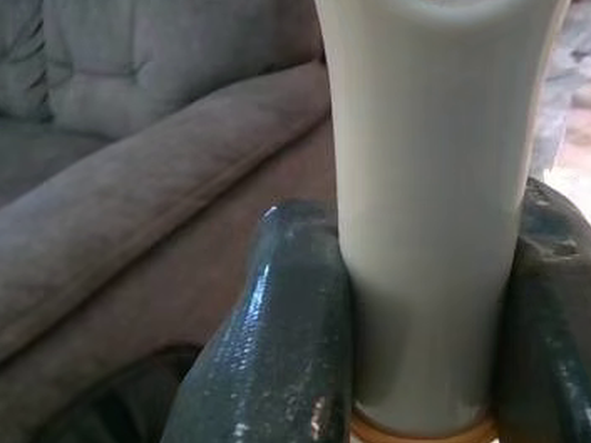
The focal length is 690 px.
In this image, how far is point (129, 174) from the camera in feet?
2.821

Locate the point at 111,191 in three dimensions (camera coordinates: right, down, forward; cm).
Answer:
(-21.7, -3.7, 84.2)

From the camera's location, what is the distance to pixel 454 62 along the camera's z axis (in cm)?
5.9

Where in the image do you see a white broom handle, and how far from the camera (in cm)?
[432,131], 6.4 cm

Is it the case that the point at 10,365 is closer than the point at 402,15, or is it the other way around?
the point at 402,15

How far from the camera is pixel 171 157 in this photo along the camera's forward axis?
87.5 centimetres

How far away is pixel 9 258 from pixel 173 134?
248 millimetres

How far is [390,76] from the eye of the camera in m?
0.062

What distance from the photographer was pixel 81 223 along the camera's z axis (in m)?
0.819

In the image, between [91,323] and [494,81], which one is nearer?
[494,81]

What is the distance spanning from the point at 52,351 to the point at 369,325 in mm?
791

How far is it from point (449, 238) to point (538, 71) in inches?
0.75

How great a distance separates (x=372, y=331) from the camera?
81mm

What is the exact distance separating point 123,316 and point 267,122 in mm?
309

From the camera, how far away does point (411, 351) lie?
8.1 centimetres

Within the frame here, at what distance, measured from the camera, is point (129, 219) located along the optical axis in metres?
0.826

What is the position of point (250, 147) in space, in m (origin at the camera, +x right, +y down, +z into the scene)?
(-0.058, -0.098, 0.908)

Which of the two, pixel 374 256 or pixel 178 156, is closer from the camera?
pixel 374 256
